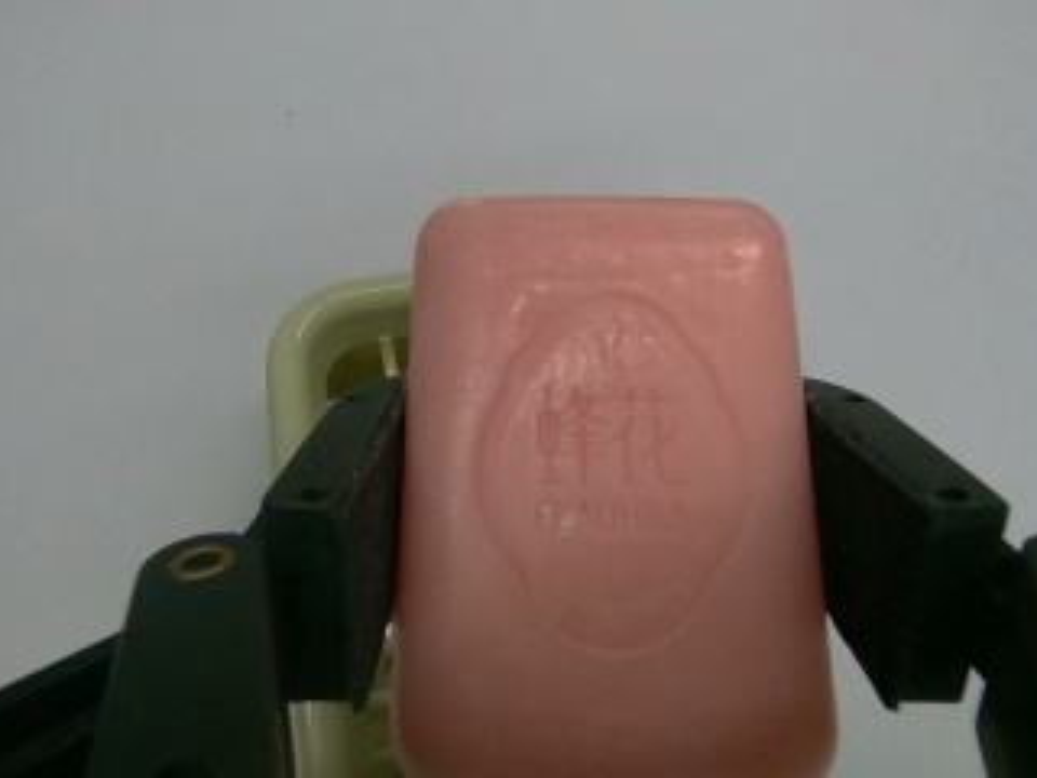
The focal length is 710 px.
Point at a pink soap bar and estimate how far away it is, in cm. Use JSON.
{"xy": [614, 624], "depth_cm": 7.0}
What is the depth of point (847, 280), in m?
0.206
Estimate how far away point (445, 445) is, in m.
0.076
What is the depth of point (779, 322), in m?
0.081
